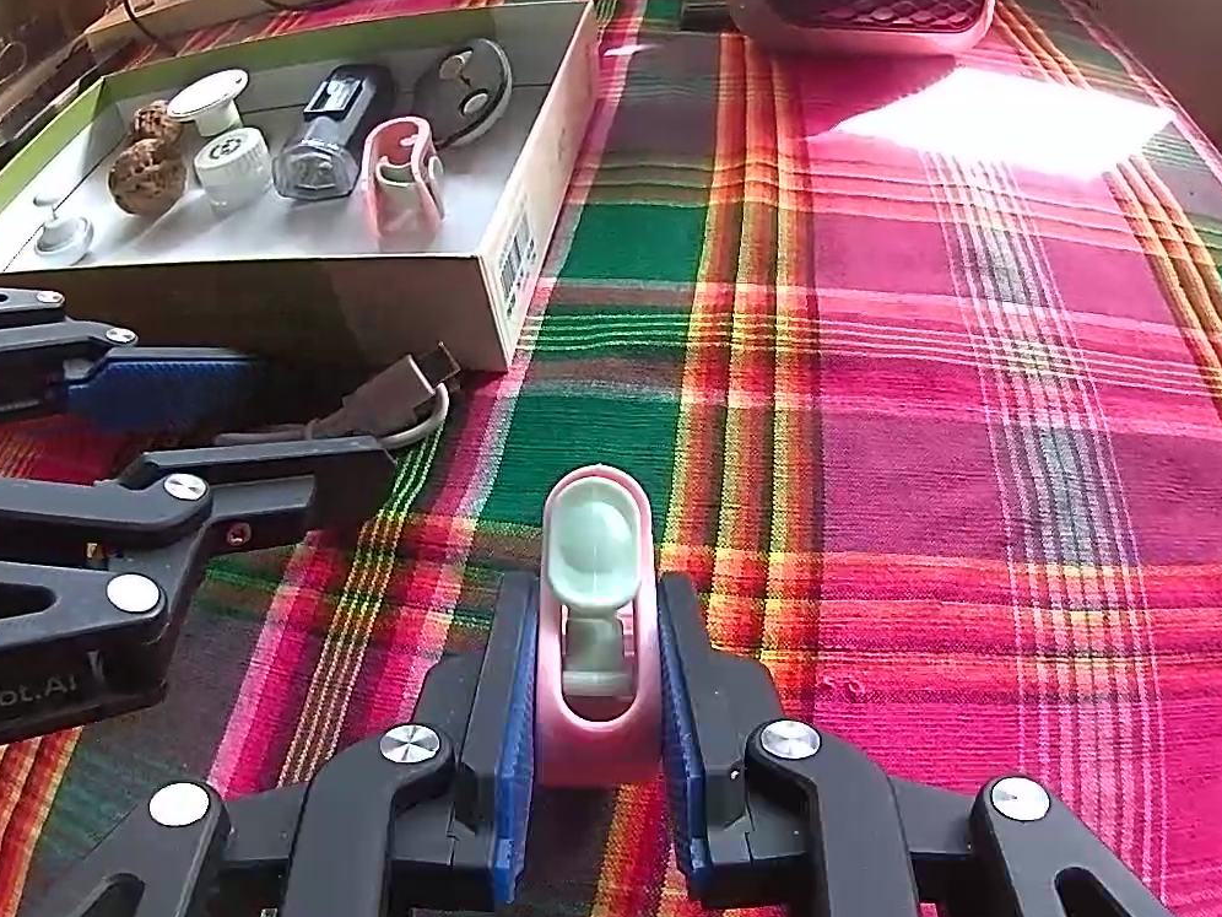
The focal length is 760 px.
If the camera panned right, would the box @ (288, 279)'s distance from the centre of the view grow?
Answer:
Yes
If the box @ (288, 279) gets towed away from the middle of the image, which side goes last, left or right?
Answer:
Right
